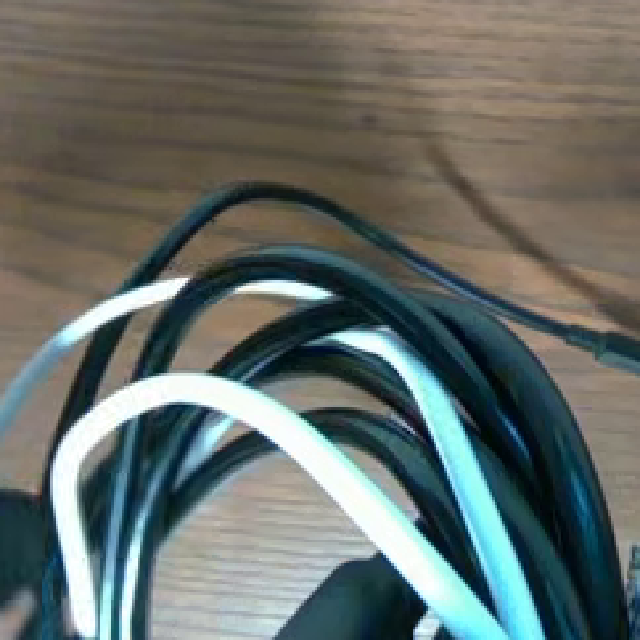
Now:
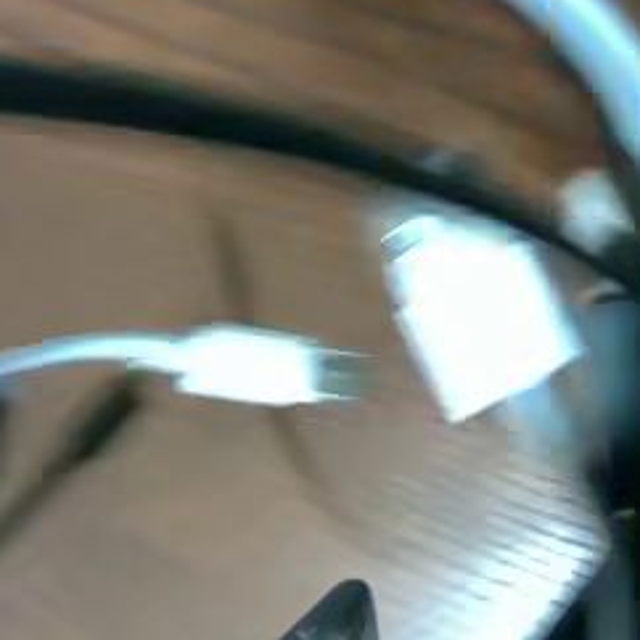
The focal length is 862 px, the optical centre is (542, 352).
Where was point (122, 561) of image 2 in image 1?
out of view
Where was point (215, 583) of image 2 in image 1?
out of view
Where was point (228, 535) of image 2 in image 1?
out of view
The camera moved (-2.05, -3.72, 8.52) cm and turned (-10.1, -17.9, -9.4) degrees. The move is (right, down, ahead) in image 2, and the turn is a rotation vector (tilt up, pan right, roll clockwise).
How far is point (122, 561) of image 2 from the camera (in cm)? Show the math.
Match in image 1: out of view, so can't triangulate
Depth ≈ 24.8 cm
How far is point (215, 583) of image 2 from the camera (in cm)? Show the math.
Match in image 1: out of view, so can't triangulate
Depth ≈ 23.5 cm
